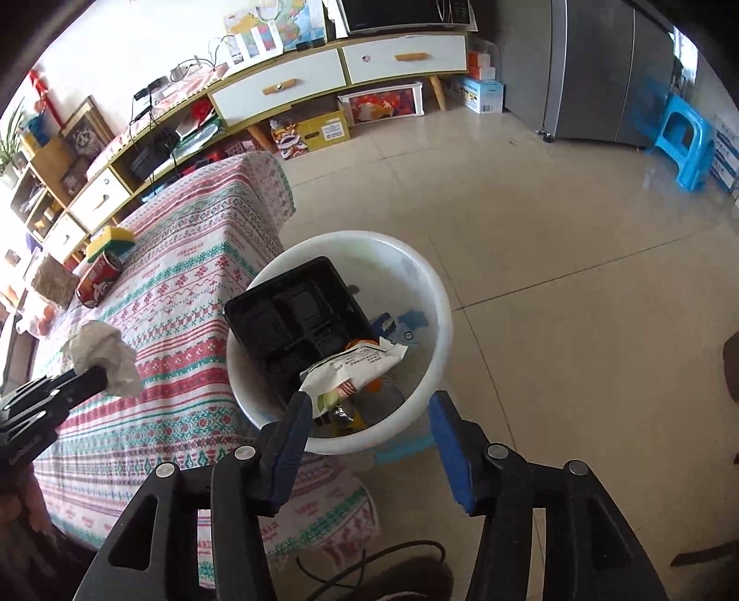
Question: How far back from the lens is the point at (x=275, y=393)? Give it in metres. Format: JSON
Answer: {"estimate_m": 0.210}

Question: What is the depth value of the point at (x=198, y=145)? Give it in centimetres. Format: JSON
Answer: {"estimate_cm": 76.8}

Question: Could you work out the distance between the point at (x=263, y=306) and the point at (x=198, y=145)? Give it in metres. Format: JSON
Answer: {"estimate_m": 1.020}

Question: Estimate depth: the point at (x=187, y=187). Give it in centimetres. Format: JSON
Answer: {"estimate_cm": 36.2}

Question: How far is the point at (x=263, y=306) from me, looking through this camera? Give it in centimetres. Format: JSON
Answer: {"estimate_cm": 23.0}

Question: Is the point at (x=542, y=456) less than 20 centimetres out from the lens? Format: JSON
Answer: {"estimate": false}

